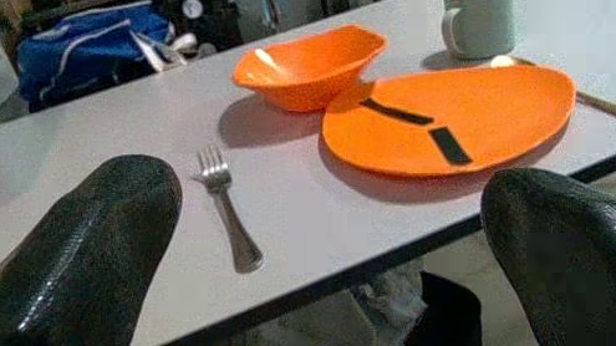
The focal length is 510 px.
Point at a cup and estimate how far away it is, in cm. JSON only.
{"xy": [479, 8], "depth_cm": 56.7}
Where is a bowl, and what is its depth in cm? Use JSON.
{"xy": [316, 57], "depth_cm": 66.1}
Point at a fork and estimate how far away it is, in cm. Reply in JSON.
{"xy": [217, 177], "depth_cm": 47.4}
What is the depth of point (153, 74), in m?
1.023
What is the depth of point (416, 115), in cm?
49.3
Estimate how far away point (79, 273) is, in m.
0.066
